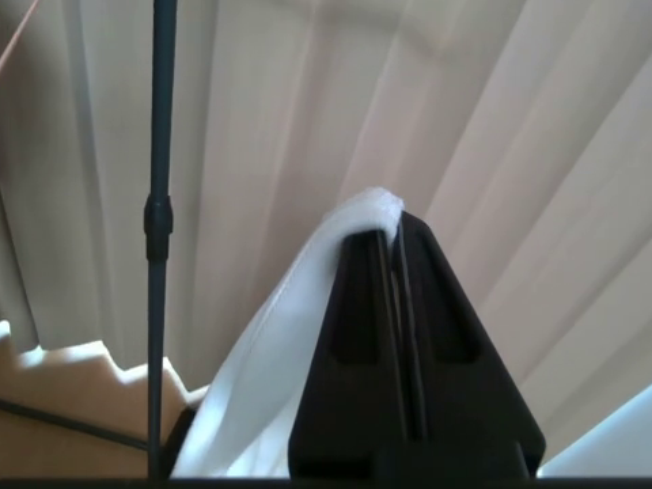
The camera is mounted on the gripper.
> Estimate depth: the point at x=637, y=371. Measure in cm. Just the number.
85.5
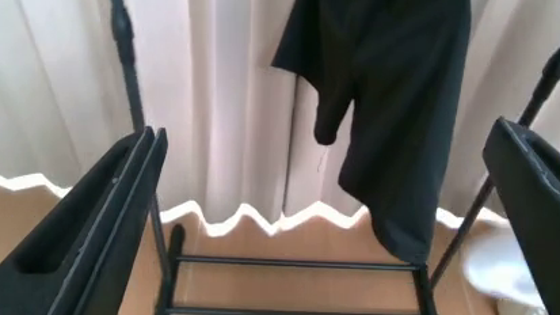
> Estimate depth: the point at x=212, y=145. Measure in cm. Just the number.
122.6
